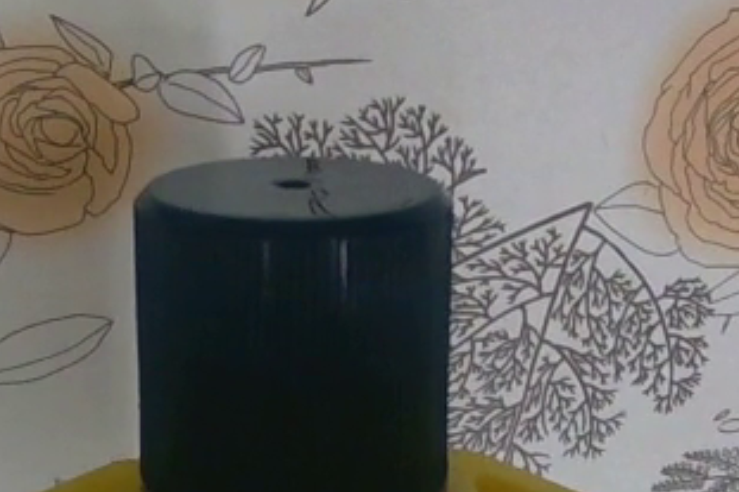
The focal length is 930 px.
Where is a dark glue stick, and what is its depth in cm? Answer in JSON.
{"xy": [293, 274], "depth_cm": 6.2}
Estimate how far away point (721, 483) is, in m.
0.154
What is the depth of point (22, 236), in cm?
12.6
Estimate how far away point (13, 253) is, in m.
0.127
